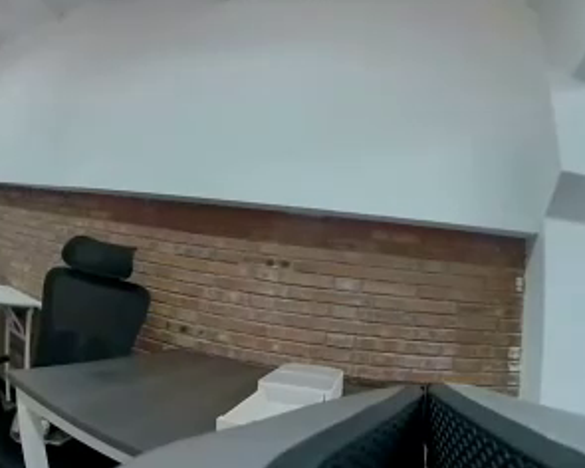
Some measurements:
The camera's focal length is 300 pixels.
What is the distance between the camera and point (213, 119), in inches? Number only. 61.4
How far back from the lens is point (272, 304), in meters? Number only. 1.389
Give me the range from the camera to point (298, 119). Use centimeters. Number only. 140.5
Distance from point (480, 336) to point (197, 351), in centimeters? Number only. 129.2
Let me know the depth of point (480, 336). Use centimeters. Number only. 105.7
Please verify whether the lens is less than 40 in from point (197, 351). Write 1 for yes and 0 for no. 0
